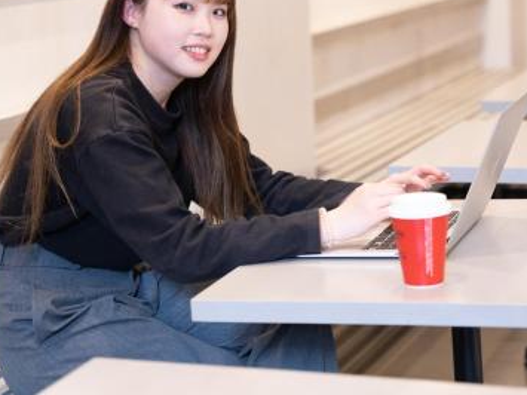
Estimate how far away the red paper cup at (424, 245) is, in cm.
200.4
